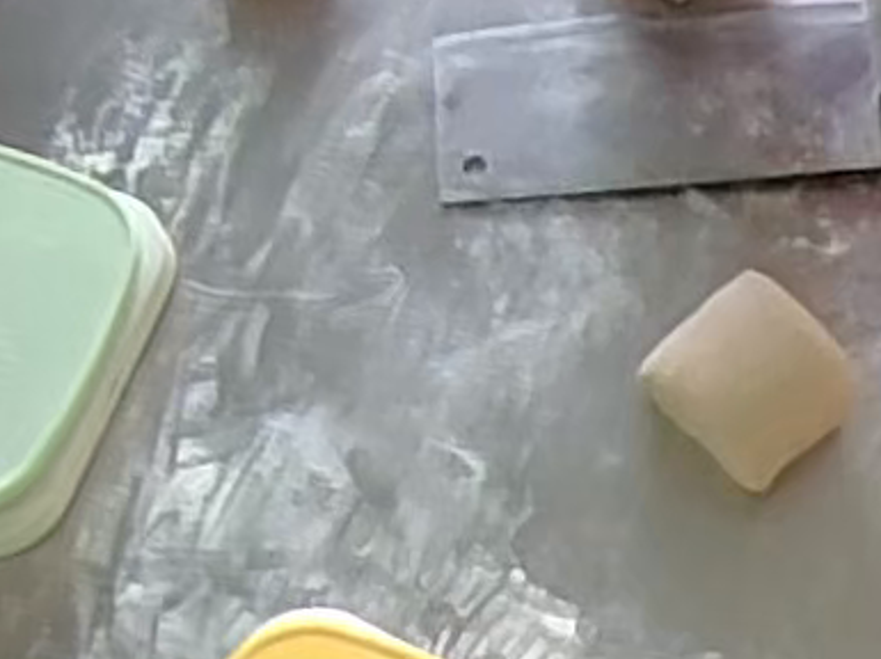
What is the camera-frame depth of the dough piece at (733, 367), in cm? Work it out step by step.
Edges: (689, 315), (819, 443)
True span across the view: about 6.5 cm
Apparent span = sqrt((819 - 689)^2 + (443 - 315)^2) = 182 px
Focal length: about 1510 px
Depth = focal length * true span / apparent span = 1510 * 6.5 / 182 = 53.9 cm
